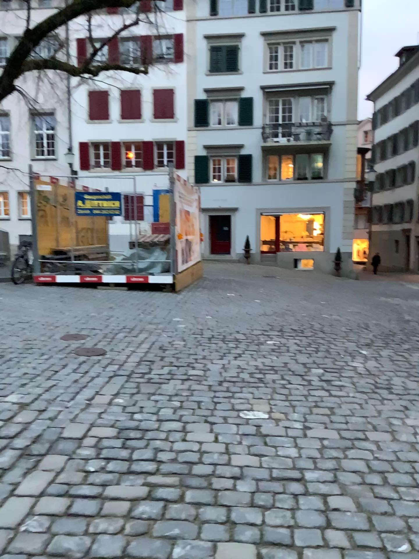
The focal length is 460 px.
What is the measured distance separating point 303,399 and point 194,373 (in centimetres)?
104

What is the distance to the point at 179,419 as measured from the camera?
313 cm

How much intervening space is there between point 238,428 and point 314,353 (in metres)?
2.01

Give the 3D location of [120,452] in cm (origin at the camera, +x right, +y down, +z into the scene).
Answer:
(-51, 103, 267)

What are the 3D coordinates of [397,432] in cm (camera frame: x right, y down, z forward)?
(121, 102, 297)

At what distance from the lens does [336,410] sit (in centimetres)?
333

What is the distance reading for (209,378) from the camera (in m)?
4.02

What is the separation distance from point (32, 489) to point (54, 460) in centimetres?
28

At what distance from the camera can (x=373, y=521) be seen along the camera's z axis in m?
2.08

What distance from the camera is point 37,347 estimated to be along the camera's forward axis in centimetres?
475

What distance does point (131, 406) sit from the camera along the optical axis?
334 cm

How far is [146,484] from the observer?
2.34 metres

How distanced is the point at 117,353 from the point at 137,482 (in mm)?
2349

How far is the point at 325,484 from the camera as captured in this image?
2.36 meters

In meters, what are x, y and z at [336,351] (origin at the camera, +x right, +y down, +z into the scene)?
(1.34, 0.82, 4.87)

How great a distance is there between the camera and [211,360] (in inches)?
179

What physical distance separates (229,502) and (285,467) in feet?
1.54
